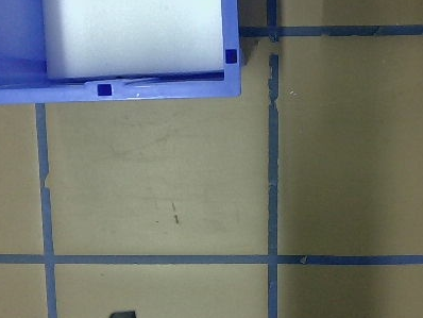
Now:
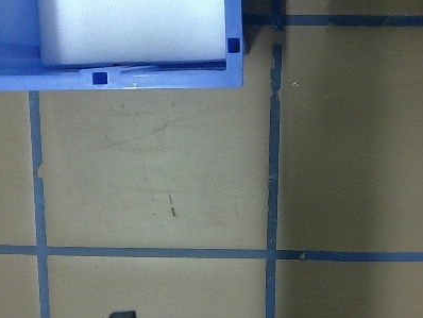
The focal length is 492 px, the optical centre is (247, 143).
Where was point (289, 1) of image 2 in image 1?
[284, 13]
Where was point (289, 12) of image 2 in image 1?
[284, 24]
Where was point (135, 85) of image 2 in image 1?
[138, 96]
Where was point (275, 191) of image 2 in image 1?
[275, 198]
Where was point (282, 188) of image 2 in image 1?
[281, 194]
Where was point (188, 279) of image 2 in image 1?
[192, 285]
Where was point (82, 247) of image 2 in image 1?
[88, 255]
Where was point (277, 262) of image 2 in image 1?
[279, 266]
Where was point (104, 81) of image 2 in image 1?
[108, 92]
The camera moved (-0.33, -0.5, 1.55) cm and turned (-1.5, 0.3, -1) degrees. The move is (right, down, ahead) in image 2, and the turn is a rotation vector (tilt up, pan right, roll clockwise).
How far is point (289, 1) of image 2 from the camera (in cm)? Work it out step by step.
Same point in image 1: (284, 13)
Lens distortion: small
With the camera's turn undone = (284, 13) rotated by (1.5, -0.3, 1) degrees = (284, 0)
Parallax in x = 284 - 289 = -5 px, too small to triangulate
Depth ~ 47.2 cm
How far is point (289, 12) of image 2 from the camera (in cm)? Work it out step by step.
Same point in image 1: (284, 24)
Lens distortion: small
With the camera's turn undone = (284, 24) rotated by (1.5, -0.3, 1) degrees = (284, 11)
Parallax in x = 284 - 289 = -5 px, too small to triangulate
Depth ~ 47.4 cm
